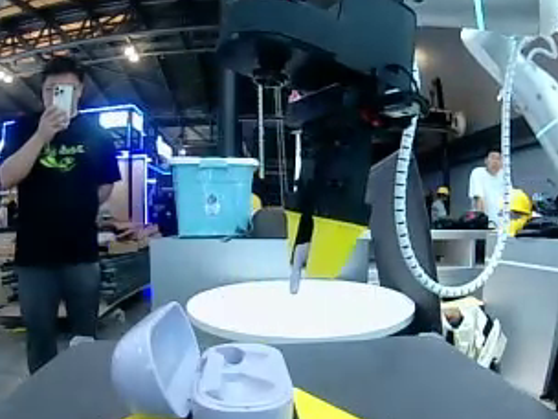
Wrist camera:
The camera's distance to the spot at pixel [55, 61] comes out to 1.30 m.
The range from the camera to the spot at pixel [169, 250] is 1.35 m.
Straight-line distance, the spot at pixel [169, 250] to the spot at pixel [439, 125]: 5.29 m.
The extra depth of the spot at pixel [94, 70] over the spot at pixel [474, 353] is 4.81 m.
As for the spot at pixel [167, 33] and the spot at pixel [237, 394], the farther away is the spot at pixel [167, 33].
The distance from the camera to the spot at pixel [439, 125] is 5.54 m.
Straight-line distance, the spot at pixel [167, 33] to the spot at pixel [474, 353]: 5.81 m.
